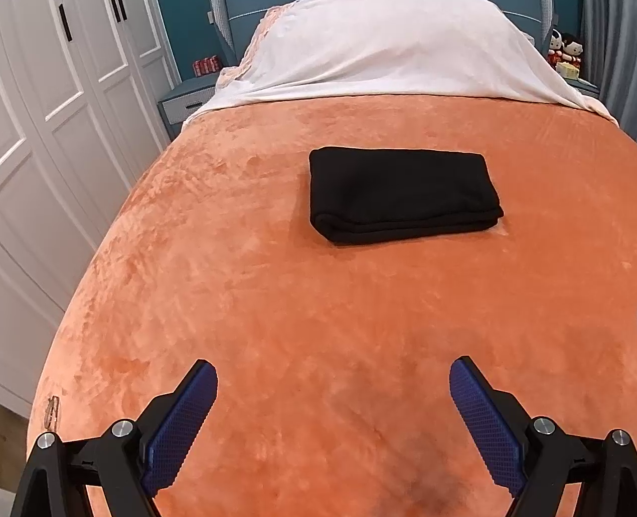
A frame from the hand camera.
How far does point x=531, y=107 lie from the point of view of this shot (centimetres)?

79

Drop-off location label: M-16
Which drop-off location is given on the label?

The drop-off location is M-16.

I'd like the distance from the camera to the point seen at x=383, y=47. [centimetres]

83

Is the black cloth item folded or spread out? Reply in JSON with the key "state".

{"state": "folded"}

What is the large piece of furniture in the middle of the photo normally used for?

It is normally used for sleeping or resting on.

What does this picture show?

A bedroom scene shows a black folded cloth on a bed with an orange cover, with two gripper jaws in the foreground and white cupboard doors to the left.

